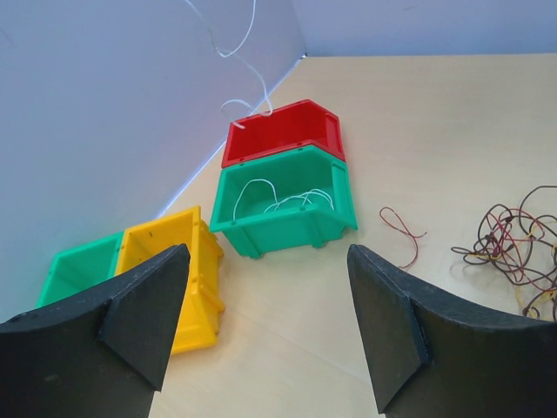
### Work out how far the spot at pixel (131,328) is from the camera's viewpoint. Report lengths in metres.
Roughly 0.094 m

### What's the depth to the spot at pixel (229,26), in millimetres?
Roughly 643 mm

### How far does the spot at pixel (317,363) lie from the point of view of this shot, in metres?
Roughly 0.362 m

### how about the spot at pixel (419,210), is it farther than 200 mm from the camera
Yes

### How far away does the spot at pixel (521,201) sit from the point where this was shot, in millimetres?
Roughly 399 mm

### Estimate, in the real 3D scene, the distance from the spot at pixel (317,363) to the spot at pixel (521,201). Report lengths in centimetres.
Roughly 30.4 cm

